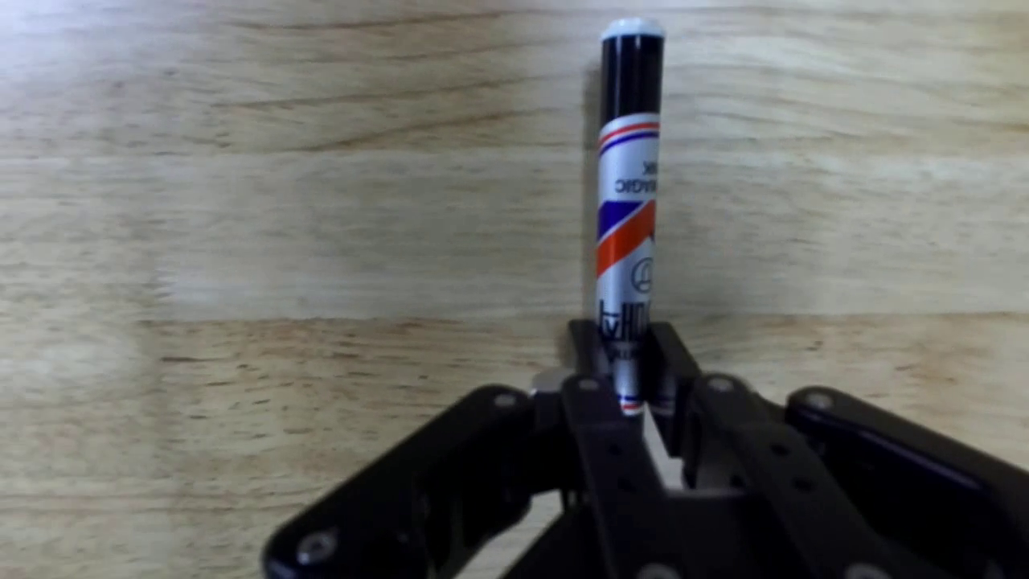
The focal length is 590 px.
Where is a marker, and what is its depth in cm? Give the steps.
Location: (633, 34)
Endpoints: (598, 215), (655, 218)
Apparent size = √((655 - 598)² + (218 - 215)²) = 57 px
True size ≈ 1.5 cm
Distance = focal length · true size / apparent size = 590 · 1.5 / 57 = 15.5 cm
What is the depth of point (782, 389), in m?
0.179
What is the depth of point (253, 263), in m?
0.180
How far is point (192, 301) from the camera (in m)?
0.183
